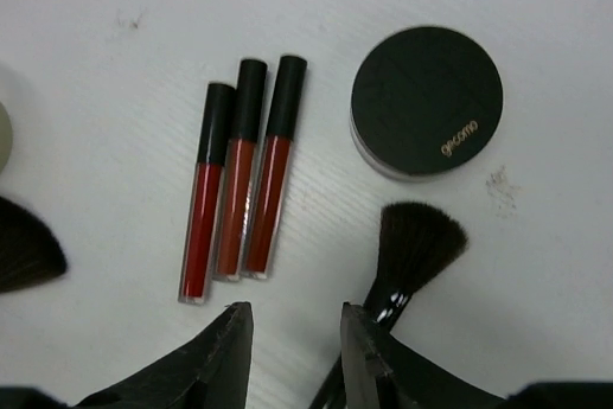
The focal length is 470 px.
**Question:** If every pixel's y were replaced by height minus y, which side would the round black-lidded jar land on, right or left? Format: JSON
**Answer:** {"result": "right"}

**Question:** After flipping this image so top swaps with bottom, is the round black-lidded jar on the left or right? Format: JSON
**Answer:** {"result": "right"}

